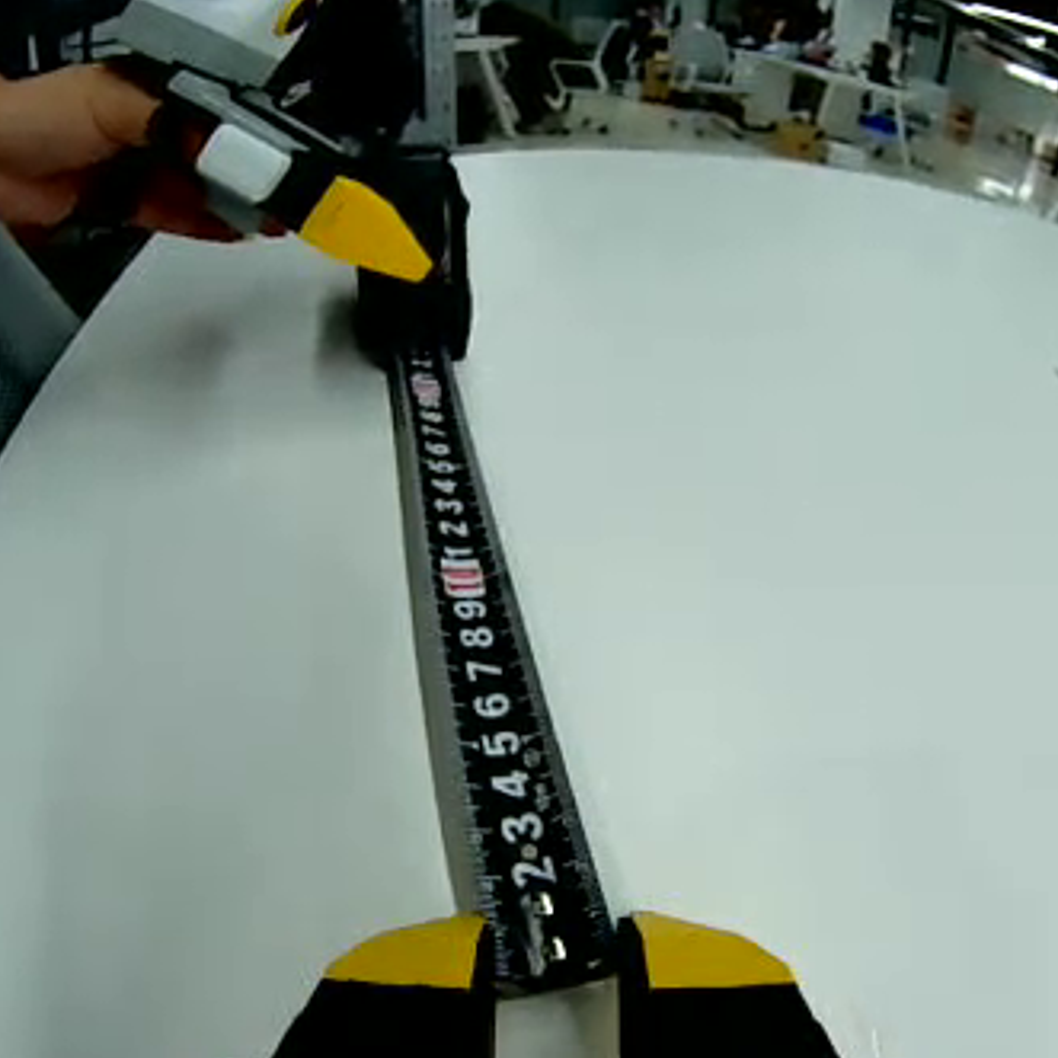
Would the tape measure near (506,803) go between two walls 6.1 cm apart?
A) No B) Yes
B
How far away from the viewer does the tape measure near (506,803) sit?
A) 23 cm B) 13 cm
B
